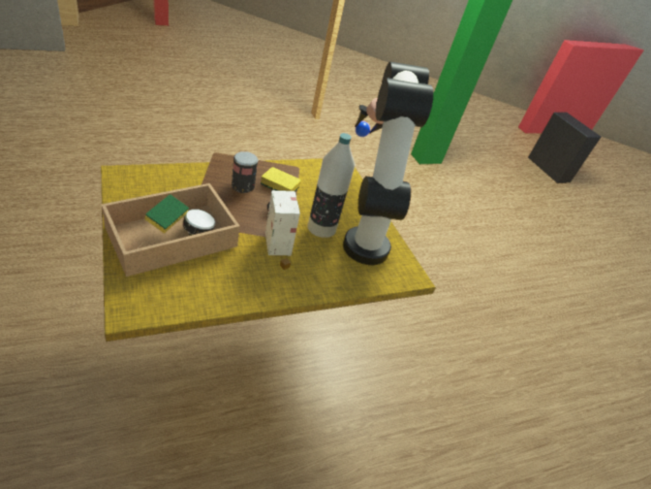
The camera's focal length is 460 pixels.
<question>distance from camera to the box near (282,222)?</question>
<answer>3.9 feet</answer>
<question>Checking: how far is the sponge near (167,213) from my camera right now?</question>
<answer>3.9 feet</answer>
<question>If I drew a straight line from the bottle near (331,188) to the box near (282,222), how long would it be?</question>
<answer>0.6 feet</answer>
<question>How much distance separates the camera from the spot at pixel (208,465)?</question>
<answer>4.6 feet</answer>
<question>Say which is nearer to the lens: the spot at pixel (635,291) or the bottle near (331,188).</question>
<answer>The bottle near (331,188)</answer>
